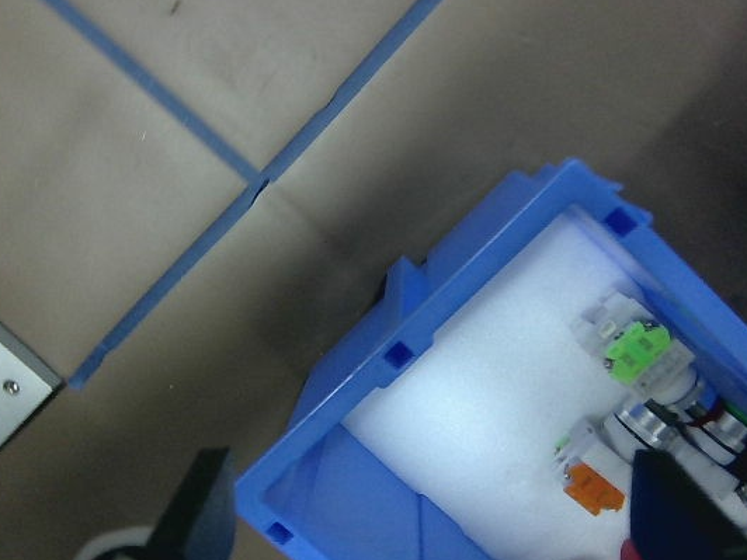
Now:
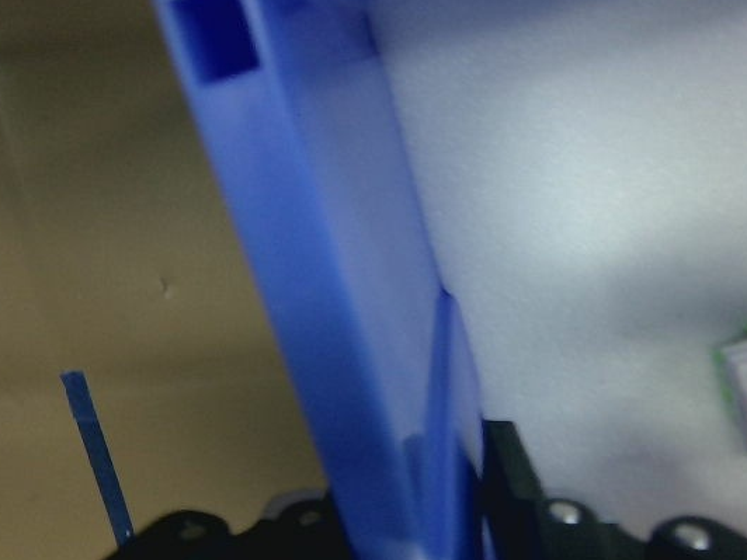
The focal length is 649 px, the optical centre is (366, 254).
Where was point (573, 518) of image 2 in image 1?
on the gripper
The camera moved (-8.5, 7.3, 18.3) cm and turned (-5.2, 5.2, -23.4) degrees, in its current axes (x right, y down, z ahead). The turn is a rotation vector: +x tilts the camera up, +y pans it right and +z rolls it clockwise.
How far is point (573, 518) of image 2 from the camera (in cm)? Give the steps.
In image 1: it moves with the camera, so can't triangulate
Depth by eye ≈ 11.2 cm
